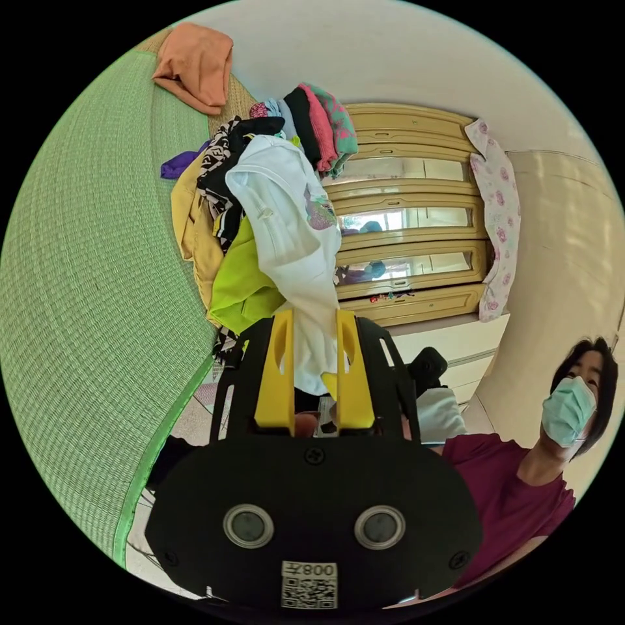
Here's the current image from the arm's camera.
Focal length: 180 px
> Estimate depth: the lime garment at (244, 286).
27.8 cm
> How far does the wooden wardrobe at (403, 214) lie from the point of view of this shot?
111.1 cm
> how far between the lime garment at (244, 286) and the wooden wardrobe at (403, 214)
132.4 cm
> Guess how far the surface at (361, 418) is from the lens.
6.2 cm
> What depth does the camera see the surface at (395, 285) at?
133.9 cm
> If I'm looking through this camera, how far away is the surface at (202, 265)?
26.0 cm
> Estimate how far from the lens the surface at (227, 331) is.
30.4 cm
> Which would the camera see as farther away: the surface at (369, 295) or the surface at (355, 449)?
the surface at (369, 295)
